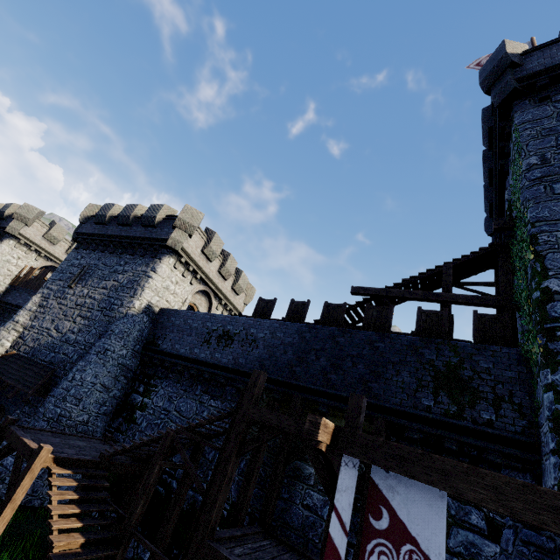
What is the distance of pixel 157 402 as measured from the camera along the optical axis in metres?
14.2

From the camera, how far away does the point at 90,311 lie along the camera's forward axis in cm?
1714

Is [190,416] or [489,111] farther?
[489,111]

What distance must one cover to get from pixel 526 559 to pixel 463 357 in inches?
202

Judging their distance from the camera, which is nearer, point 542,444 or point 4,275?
point 542,444

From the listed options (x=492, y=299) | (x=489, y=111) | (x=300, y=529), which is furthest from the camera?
(x=489, y=111)

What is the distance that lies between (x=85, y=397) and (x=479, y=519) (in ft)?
51.9

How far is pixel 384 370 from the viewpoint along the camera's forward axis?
9.82m

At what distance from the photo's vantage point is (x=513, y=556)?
4.88 metres

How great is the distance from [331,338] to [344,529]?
731 cm

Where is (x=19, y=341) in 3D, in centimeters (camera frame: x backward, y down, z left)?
(-1753, 386, 1630)

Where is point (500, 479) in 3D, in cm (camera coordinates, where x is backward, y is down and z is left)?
(-366, 260, -289)

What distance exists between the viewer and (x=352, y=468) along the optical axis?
4715 mm

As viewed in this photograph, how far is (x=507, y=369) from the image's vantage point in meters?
8.32

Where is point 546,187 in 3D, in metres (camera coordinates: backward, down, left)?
(-8.63, -2.85, -8.21)

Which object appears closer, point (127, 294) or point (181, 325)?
point (181, 325)

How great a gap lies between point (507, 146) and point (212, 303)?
2021 centimetres

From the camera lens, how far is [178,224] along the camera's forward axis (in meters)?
18.2

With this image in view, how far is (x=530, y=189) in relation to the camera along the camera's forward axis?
29.3ft

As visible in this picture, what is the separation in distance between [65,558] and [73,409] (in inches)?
320

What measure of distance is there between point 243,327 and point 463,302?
962 centimetres

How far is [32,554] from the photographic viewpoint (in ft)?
29.2

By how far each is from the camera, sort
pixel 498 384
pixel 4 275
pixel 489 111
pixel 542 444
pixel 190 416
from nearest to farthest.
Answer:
1. pixel 542 444
2. pixel 498 384
3. pixel 190 416
4. pixel 489 111
5. pixel 4 275
